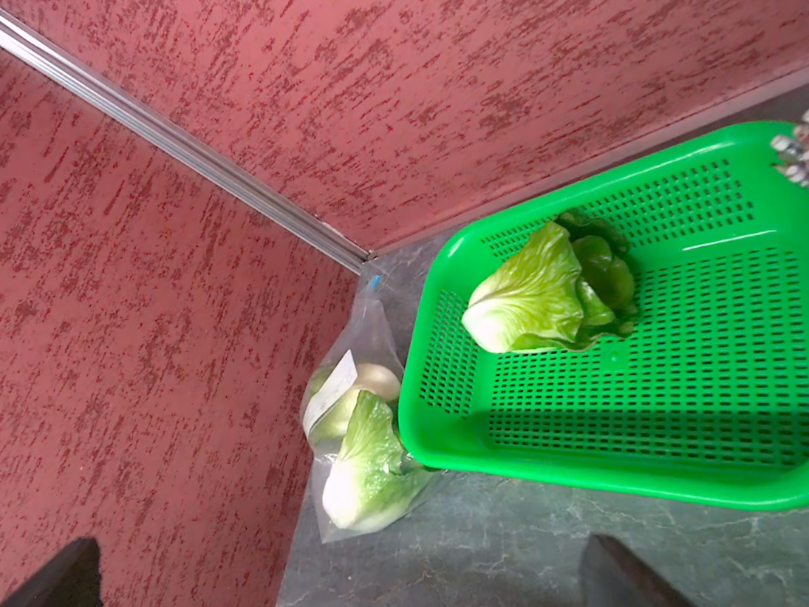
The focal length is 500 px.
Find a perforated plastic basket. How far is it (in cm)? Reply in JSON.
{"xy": [727, 409], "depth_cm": 39.1}
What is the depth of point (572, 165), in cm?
65.6
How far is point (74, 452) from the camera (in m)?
0.676
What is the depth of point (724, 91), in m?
0.517
